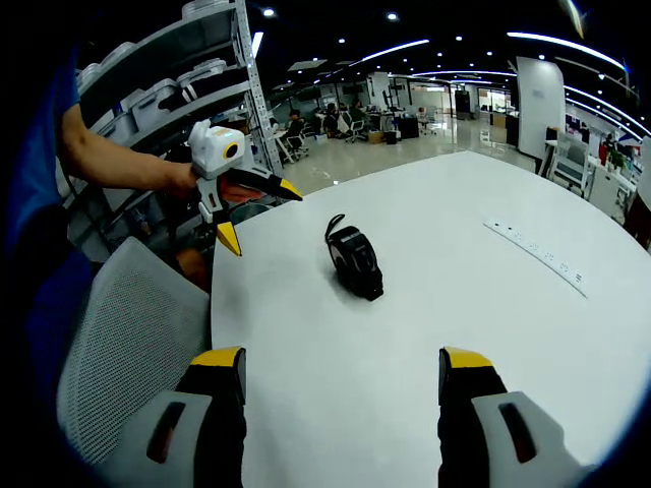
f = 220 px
- The surface at [402, 363] vs the surface at [319, 76]: is the first one nearer the camera? (Y/N)
- Y
- In this picture, how far from the camera is the surface at [432, 341] in meters?
- around 0.231 m
- Am I right that the surface at [301, 79] is closer to the camera than the surface at [236, 303], or not? (Y/N)
- N
- What distance separates the surface at [331, 77] from the camera in meters?
- around 4.983 m
- Let me know the depth of the surface at [313, 231]. Give it in meters.
- around 0.486 m
- Any idea how far the surface at [319, 76] is from the surface at [402, 363] in meters?
- around 7.087 m
- how far the surface at [313, 231] from the surface at [432, 341]
Give it in meters.
- around 0.342 m
- How far is it from the surface at [301, 79] over to the surface at [236, 303] in meters?
- around 6.887 m
